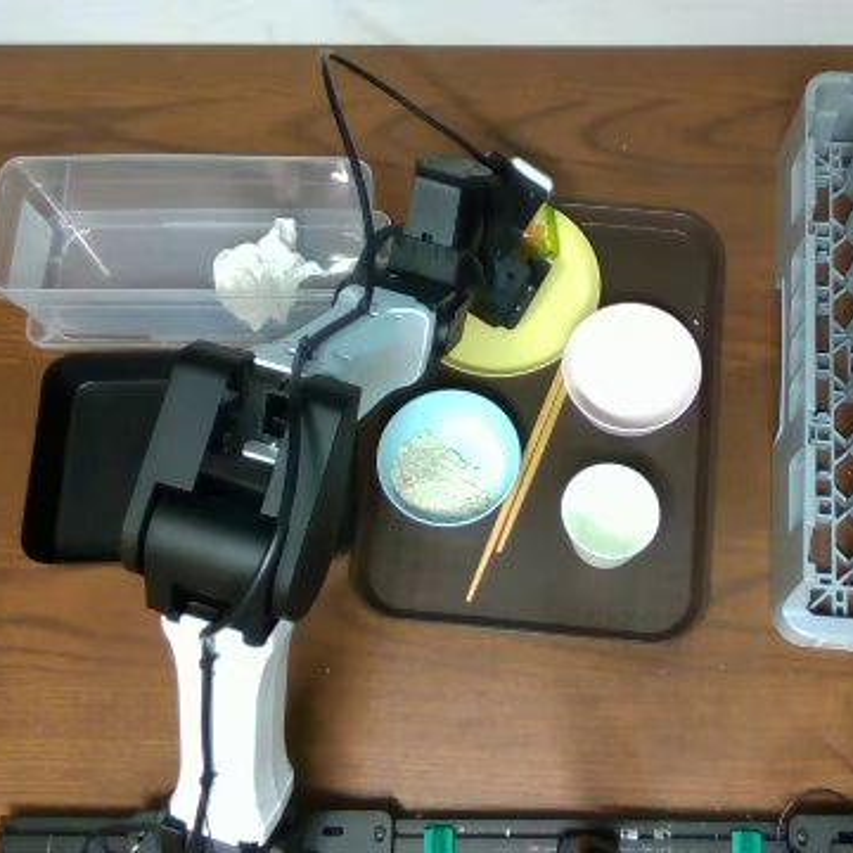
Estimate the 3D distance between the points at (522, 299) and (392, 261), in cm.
16.8
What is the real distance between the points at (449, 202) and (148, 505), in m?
0.323
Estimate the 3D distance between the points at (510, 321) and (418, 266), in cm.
16.7
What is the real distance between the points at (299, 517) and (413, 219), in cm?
30.6
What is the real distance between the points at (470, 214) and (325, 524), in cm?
30.8
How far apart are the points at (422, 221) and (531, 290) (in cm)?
17.2
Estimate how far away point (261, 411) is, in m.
0.567
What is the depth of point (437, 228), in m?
0.765
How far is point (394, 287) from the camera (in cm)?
73.3
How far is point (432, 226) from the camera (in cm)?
76.5
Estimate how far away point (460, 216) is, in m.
0.777
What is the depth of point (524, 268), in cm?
88.8
